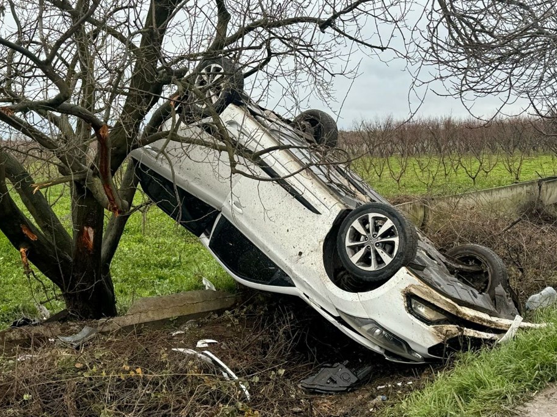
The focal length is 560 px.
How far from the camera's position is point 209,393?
152 inches

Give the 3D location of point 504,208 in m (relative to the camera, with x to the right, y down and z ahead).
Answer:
(4.09, 0.00, 10.28)

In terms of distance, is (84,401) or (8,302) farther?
(8,302)

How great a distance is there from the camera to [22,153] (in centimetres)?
493

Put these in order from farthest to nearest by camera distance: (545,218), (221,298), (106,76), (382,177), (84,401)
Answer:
(382,177), (545,218), (221,298), (106,76), (84,401)

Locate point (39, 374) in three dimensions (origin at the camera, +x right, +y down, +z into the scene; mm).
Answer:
(-1630, 1134, 3732)

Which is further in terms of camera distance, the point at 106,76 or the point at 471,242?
the point at 471,242

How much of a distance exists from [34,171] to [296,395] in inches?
132

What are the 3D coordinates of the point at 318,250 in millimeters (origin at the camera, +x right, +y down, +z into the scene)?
(334, 346, 4660)

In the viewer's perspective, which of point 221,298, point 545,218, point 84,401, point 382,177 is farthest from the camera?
point 382,177

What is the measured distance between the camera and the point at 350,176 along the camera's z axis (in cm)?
584

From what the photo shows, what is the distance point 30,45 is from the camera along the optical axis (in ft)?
14.9

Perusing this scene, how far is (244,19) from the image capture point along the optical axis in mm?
4730

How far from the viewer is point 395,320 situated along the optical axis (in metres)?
4.25

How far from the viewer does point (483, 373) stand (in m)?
3.75

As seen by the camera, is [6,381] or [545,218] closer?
[6,381]

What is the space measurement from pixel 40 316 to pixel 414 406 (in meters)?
4.39

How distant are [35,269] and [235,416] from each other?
20.0ft

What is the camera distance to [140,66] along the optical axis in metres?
4.66

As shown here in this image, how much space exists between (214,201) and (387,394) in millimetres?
2280

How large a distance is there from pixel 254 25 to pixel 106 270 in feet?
9.79

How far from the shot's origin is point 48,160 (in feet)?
15.9

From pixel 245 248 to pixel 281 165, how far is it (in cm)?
83
